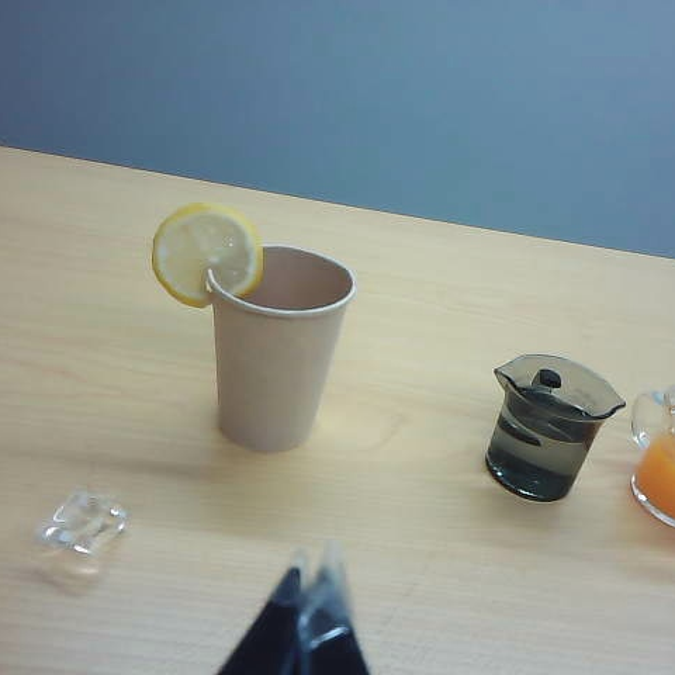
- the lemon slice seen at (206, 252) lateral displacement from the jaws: left 71 mm
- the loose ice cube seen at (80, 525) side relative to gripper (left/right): left
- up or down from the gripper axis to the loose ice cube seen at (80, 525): down
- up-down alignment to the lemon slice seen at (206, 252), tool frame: down 32 mm
